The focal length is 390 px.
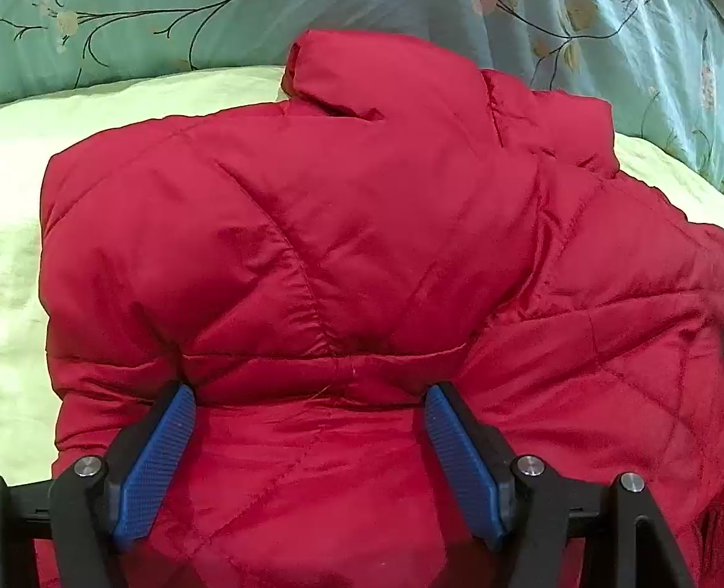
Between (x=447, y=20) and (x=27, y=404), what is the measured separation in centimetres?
37.9

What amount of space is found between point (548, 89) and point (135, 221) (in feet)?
1.235

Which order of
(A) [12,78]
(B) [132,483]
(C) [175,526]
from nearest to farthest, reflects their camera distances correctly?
1. (B) [132,483]
2. (C) [175,526]
3. (A) [12,78]

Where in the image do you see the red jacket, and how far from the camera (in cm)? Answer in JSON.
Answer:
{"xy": [328, 263], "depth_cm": 10.7}

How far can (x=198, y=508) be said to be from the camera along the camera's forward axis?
0.301ft

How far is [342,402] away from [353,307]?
3.2cm

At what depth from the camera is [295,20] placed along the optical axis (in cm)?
23.3

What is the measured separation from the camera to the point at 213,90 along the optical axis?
239mm

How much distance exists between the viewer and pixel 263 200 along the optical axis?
0.342 ft

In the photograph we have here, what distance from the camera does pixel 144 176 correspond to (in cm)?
10.0

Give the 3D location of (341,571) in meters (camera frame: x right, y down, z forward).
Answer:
(-0.003, 0.076, 0.086)

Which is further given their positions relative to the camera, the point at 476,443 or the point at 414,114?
the point at 414,114

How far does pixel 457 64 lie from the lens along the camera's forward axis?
23.0 cm

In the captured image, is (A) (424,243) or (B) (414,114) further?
(B) (414,114)

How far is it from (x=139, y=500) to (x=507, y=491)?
0.081 m

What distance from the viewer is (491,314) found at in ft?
0.414

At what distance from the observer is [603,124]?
0.247 metres

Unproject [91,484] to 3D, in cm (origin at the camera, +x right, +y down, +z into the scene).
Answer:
(-5.6, 4.2, 6.0)
